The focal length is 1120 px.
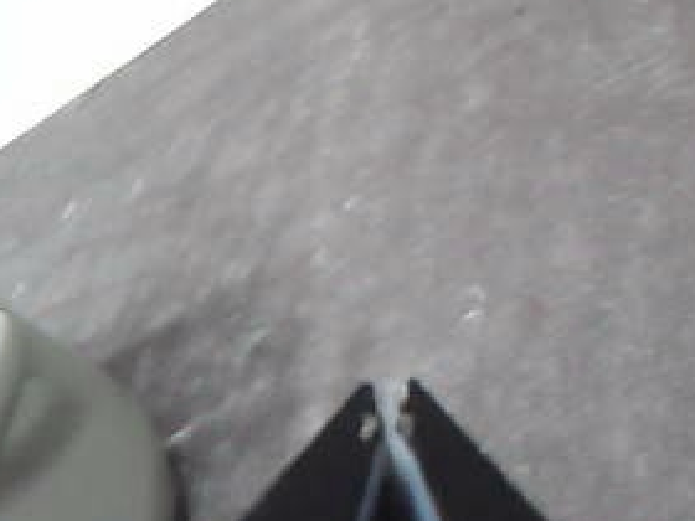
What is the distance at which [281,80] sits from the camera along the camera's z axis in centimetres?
66.4

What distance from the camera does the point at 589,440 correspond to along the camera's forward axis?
0.326m

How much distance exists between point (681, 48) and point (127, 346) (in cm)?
30.7

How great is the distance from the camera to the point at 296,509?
9.8 cm

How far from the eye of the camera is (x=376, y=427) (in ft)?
0.387

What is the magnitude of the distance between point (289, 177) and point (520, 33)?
14.1 cm

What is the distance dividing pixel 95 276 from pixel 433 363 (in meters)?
0.317

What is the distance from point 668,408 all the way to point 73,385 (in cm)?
20.8

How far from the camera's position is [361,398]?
0.441 feet

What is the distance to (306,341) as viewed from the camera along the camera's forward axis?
460 mm

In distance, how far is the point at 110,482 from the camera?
0.384 meters

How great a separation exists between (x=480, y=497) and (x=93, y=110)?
32.69 inches

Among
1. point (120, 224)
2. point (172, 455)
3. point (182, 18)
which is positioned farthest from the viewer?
point (182, 18)

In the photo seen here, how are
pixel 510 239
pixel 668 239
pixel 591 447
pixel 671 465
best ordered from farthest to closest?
pixel 510 239 → pixel 668 239 → pixel 591 447 → pixel 671 465

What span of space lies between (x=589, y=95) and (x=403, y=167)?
0.322ft

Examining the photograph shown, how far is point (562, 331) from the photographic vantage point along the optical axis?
0.361 m

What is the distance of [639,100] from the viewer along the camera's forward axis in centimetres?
41.0

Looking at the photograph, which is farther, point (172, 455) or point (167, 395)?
point (167, 395)

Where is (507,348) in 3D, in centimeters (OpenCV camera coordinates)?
(5.3, 2.9, 37.4)

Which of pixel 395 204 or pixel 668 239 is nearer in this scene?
pixel 668 239

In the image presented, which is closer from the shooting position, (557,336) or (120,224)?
(557,336)

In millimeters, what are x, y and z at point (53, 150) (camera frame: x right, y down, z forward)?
(-232, -88, 890)

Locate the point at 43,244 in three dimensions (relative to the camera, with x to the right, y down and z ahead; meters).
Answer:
(-0.202, -0.011, 0.753)
